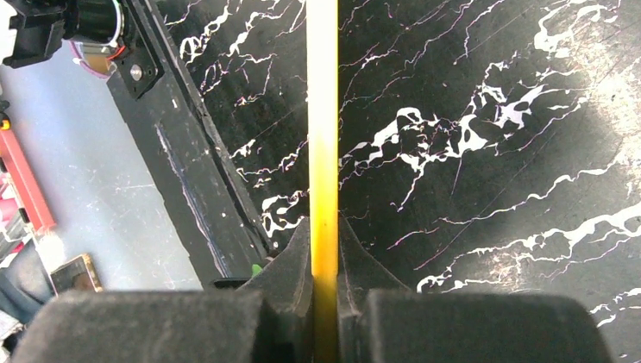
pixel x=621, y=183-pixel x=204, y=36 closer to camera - Pixel x=621, y=183.
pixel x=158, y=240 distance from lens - 0.539 metres.
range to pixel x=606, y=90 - 0.234 metres.
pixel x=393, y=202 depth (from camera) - 0.331 metres.
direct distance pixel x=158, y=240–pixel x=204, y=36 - 0.294 metres.
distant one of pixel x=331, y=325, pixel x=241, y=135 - Pixel x=241, y=135.
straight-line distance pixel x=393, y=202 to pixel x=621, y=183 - 0.164 metres.
